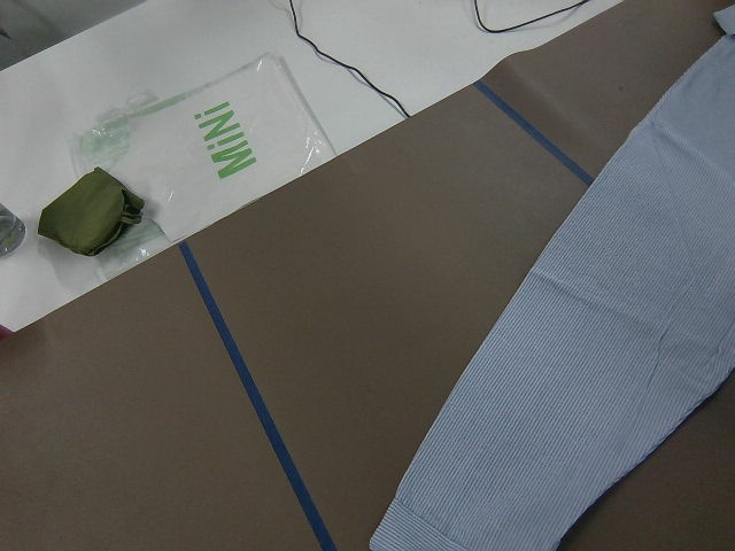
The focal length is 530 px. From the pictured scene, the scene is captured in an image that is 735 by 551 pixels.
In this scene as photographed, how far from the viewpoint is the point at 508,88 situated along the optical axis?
0.641 m

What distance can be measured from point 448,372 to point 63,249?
23.04 inches

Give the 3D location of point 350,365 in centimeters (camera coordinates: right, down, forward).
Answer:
(-1.6, 8.1, 49.5)

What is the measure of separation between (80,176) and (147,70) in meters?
0.241

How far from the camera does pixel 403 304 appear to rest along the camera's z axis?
0.519 metres

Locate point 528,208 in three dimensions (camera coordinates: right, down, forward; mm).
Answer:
(166, -73, 553)

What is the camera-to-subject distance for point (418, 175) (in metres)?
0.596

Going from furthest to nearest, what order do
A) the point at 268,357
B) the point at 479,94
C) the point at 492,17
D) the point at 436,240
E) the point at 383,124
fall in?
the point at 492,17 > the point at 383,124 > the point at 479,94 > the point at 436,240 > the point at 268,357

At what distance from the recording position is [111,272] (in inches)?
28.21

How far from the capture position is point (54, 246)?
75.8 cm

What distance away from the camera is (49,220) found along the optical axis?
2.413 ft

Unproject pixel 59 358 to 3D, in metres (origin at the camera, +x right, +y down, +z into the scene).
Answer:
(-0.317, 0.082, 0.546)

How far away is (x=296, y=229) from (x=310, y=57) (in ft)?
1.432

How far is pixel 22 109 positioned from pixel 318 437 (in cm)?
84.9

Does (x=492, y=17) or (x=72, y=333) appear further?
(x=492, y=17)

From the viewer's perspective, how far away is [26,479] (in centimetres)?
48.6

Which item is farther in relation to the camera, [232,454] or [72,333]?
[72,333]

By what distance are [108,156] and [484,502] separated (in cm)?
74.6

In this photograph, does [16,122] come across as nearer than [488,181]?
No

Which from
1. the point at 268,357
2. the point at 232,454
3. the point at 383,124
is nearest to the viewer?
the point at 232,454

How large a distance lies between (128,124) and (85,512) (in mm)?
627

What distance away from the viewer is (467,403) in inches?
18.17

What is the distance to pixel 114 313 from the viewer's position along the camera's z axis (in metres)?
0.564
